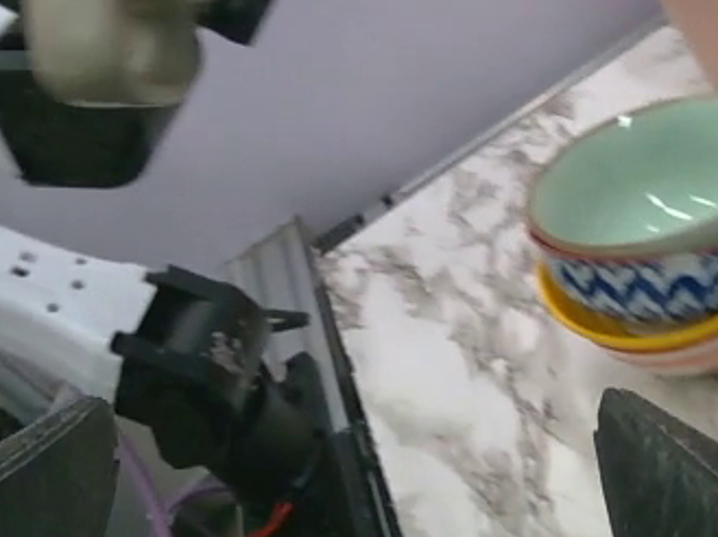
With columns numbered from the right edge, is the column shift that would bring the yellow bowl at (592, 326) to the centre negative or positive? positive
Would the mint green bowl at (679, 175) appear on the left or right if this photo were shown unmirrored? right
